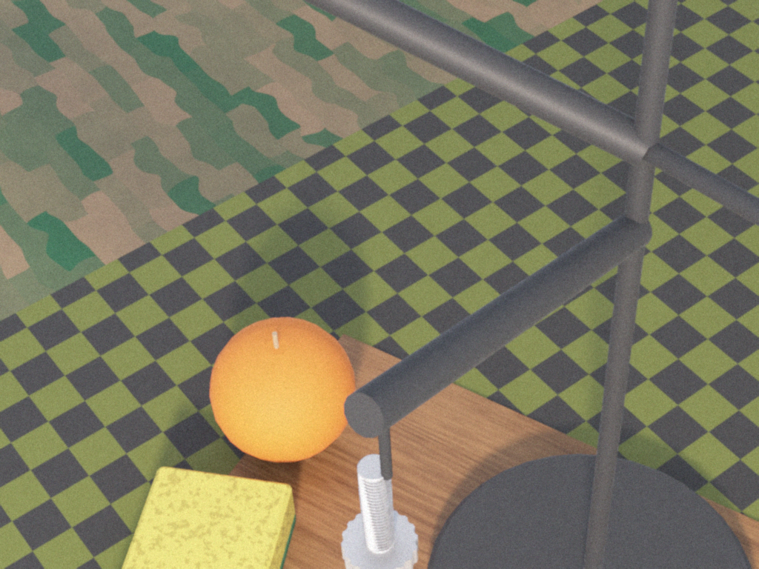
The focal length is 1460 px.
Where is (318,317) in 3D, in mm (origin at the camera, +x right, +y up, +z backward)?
(-35, -19, -832)

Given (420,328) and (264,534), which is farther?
(420,328)

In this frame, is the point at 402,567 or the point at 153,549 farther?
the point at 153,549

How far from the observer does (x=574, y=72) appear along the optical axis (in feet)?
3.171

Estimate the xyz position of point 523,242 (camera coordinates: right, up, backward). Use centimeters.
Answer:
(8.5, 2.5, -86.4)

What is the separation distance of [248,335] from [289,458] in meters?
0.066

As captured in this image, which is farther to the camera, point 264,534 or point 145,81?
point 145,81

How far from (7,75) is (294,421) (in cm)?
146.1

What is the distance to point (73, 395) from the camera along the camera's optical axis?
80.1 cm

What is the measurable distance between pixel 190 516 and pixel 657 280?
0.306 meters

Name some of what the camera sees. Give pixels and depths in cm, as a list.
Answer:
- bolt (378, 525): 44.2 cm

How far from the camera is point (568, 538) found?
0.709 meters

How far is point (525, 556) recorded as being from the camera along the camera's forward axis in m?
0.703

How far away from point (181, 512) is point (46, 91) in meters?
1.416

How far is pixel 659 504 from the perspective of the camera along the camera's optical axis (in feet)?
2.362

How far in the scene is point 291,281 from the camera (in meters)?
0.851

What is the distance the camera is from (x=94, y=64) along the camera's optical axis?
2059mm

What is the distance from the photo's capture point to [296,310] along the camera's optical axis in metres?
0.836
